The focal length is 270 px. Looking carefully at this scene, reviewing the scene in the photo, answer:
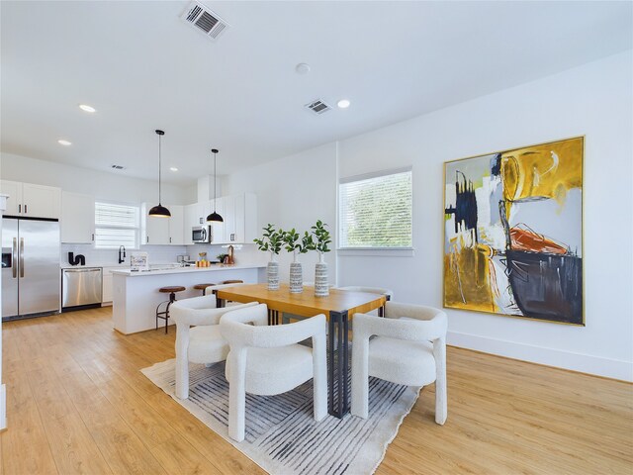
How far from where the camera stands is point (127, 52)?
7.81 ft

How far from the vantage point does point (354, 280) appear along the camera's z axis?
4188mm

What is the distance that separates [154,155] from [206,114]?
2.15 meters

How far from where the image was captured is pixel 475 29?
2.17m

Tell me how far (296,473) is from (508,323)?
2684 millimetres

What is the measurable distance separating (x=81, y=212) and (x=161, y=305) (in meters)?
3.02

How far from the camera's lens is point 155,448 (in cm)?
166

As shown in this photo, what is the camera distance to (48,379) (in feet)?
8.23

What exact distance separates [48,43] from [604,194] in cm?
506

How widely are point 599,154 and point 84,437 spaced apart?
4.70 m

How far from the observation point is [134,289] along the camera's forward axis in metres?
3.91

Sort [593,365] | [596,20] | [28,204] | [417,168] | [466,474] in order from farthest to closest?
[28,204], [417,168], [593,365], [596,20], [466,474]

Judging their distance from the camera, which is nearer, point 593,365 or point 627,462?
point 627,462

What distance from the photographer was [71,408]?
207 cm

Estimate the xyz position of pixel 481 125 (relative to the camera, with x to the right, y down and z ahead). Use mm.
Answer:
(1907, -1300, 3156)

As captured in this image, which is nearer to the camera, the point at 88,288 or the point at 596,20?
the point at 596,20

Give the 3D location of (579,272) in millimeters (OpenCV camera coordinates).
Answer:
(2508, 335, 2604)

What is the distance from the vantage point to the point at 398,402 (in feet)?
7.06

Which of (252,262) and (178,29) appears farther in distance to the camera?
(252,262)

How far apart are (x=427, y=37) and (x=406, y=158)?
1.61 metres

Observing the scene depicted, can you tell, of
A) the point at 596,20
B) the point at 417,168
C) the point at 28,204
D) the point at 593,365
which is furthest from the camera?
the point at 28,204

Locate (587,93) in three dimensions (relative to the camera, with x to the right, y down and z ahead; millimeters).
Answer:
(2603, -1385, 2623)

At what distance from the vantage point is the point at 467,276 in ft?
10.5
